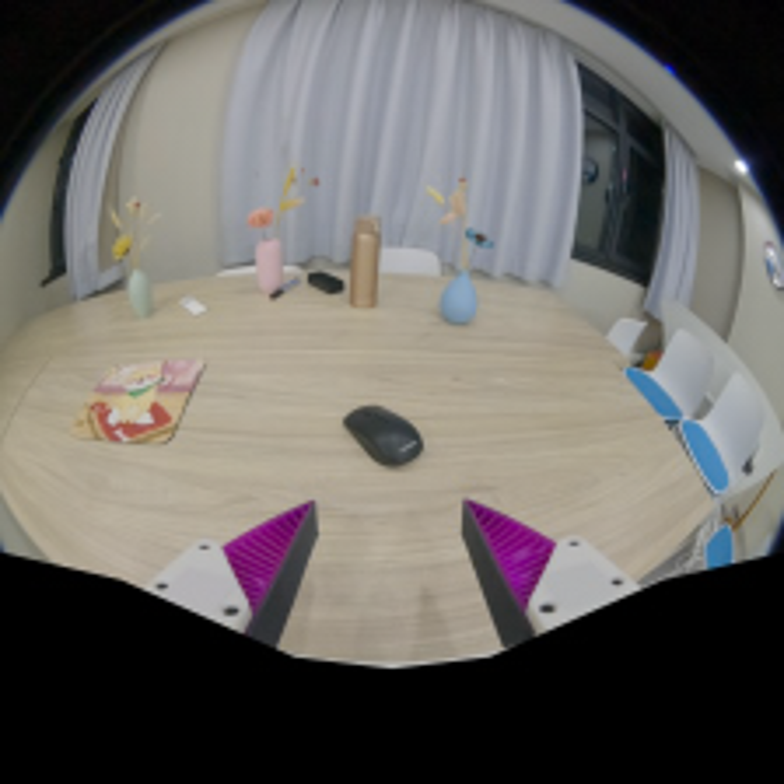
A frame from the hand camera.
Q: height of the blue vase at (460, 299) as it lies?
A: 10.9 cm.
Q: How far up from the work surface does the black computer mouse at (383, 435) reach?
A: 3.1 cm.
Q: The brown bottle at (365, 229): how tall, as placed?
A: 20.7 cm.
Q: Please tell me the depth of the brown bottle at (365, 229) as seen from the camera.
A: 58.9 cm.
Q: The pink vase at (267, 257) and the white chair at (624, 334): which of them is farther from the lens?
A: The white chair.
